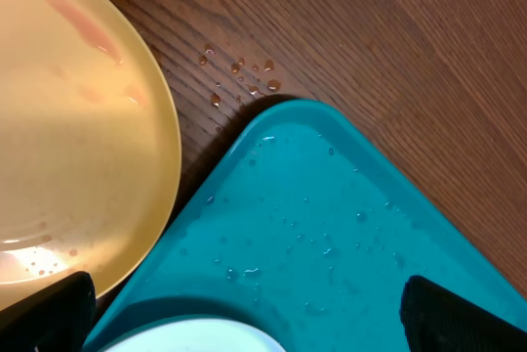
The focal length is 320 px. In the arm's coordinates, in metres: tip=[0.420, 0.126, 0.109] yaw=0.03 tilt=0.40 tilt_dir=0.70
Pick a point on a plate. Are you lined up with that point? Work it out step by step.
Plate: at (57, 131)
Where the gripper would land: (191, 195)
Gap right in the picture ≈ -0.071 m
Gap up in the picture ≈ 0.040 m
Picture right, in the arm's axes = (cos(yaw), sin(yaw)) = (cos(0.03), sin(0.03)) = (1.000, 0.030)
Picture up, in the arm's axes = (-sin(yaw), cos(yaw)) = (-0.030, 1.000)
Move = gap right · picture right + gap up · picture up = -0.071 · (1.000, 0.030) + 0.040 · (-0.030, 1.000) = (-0.072, 0.038) m
Goal = tip + move = (0.420, 0.126) + (-0.072, 0.038) = (0.348, 0.164) m
Distance to move = √((-0.072)² + 0.038²) = 0.081 m
Lined up (within 0.02 m)? 0.081 ≥ 0.02, so no
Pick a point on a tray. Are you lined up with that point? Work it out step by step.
Tray: at (306, 230)
Where the gripper would land: (191, 195)
Gap right in the picture ≈ 0.084 m
Gap up in the picture ≈ -0.034 m
Picture right, in the arm's axes = (cos(yaw), sin(yaw)) = (cos(0.03), sin(0.03)) = (1.000, 0.030)
Picture up, in the arm's axes = (-sin(yaw), cos(yaw)) = (-0.030, 1.000)
Move = gap right · picture right + gap up · picture up = 0.084 · (1.000, 0.030) + (-0.034) · (-0.030, 1.000) = (0.085, -0.031) m
Goal = tip + move = (0.420, 0.126) + (0.085, -0.031) = (0.505, 0.095) m
Distance to move = √(0.085² + (-0.031)²) = 0.090 m
Lined up (within 0.02 m)? 0.090 ≥ 0.02, so no
